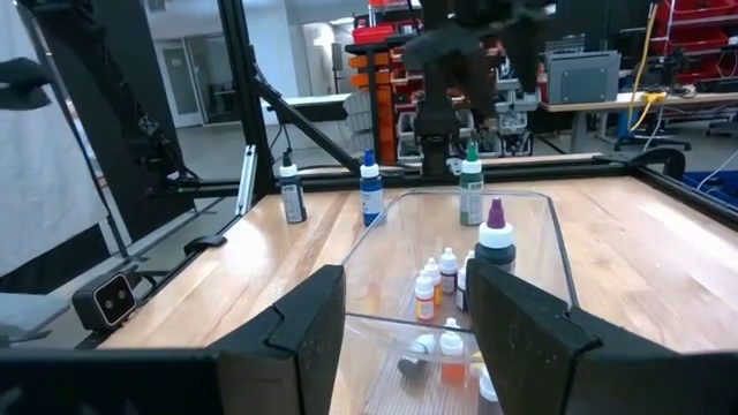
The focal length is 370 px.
The taller purple-capped bottle @ 496,244 is at a depth of 0.33 m.
The distance separating the spot at pixel 60,98 and the taller purple-capped bottle @ 496,244 is roughly 2.43 m.
Looking through the camera, the spot at pixel 60,98 is about 1.93 m away.
Between the spot at pixel 710,102 and the spot at pixel 255,202, the one that comes first in depth is the spot at pixel 255,202.
The scene depth at the spot at pixel 145,78 is 2.69 m.
Ranking the spot at pixel 65,256 and the spot at pixel 305,173 by depth, the farther comes out as the spot at pixel 65,256.
The scene depth at the spot at pixel 75,254 is 2.10 m.
The spot at pixel 65,256 lies at a distance from the spot at pixel 710,102 of about 3.61 m.
